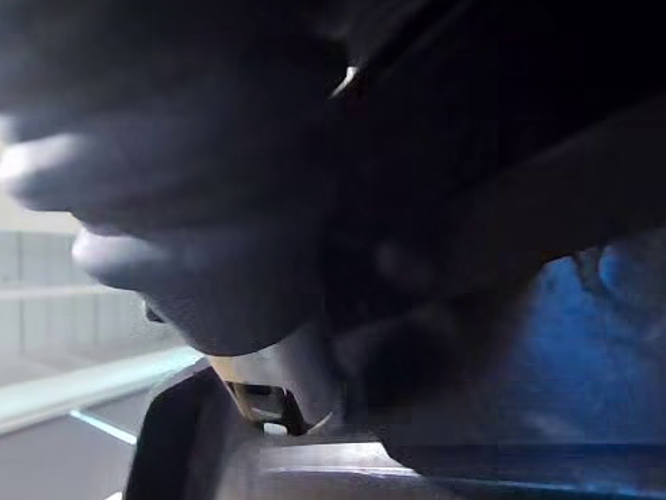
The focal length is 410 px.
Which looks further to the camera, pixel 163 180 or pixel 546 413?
pixel 546 413

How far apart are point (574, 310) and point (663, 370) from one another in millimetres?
16

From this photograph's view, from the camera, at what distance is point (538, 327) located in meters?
0.082

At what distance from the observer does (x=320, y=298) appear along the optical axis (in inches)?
3.18

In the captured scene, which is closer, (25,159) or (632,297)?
(25,159)

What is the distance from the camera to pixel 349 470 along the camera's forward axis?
0.097 meters

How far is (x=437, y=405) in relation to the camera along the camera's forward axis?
0.089 meters

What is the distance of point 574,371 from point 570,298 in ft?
0.045

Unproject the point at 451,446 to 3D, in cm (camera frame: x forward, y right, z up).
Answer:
(8.5, 2.5, -4.1)

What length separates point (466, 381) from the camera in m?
0.087

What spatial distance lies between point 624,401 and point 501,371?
0.020 m

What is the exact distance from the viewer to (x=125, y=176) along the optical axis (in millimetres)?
51

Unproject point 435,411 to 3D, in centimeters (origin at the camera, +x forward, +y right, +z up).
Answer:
(8.9, 2.3, -3.6)

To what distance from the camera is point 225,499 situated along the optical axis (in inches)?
4.99

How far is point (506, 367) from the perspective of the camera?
83 mm

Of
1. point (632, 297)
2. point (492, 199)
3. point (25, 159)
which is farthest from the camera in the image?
point (492, 199)

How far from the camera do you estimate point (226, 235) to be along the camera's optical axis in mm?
59

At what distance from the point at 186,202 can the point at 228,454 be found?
107 mm

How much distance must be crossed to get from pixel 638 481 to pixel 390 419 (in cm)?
4.7

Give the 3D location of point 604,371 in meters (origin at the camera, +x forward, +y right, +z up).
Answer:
(0.074, 0.048, -0.022)

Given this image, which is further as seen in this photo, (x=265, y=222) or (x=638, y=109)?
(x=638, y=109)

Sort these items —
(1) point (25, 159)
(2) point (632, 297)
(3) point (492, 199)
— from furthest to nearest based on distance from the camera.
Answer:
(3) point (492, 199) → (2) point (632, 297) → (1) point (25, 159)

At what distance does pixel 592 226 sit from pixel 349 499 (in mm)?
79
